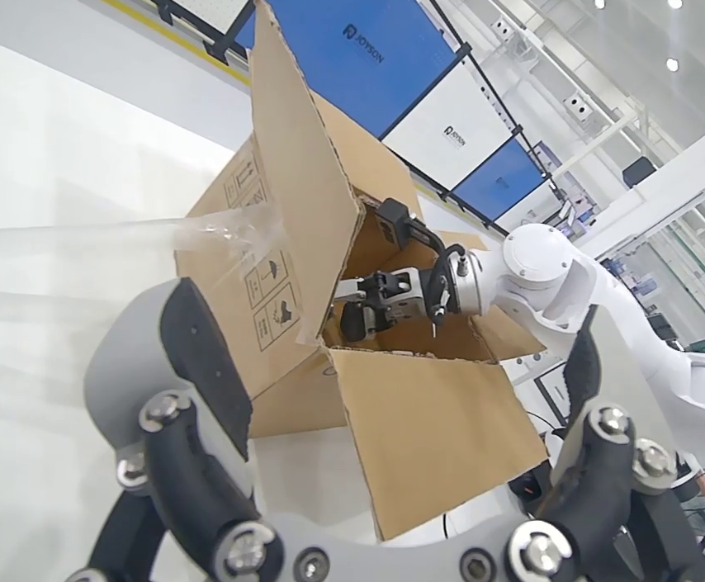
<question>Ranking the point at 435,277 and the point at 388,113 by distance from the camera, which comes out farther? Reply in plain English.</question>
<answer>The point at 388,113 is more distant.</answer>
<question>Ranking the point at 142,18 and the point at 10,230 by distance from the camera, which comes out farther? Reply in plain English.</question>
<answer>The point at 142,18 is more distant.</answer>
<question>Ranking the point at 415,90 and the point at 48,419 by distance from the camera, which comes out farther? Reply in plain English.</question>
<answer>The point at 415,90 is more distant.</answer>
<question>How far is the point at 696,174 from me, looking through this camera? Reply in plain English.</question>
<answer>Close to 5.68 m.</answer>
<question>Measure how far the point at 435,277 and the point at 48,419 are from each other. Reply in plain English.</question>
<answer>~0.35 m</answer>
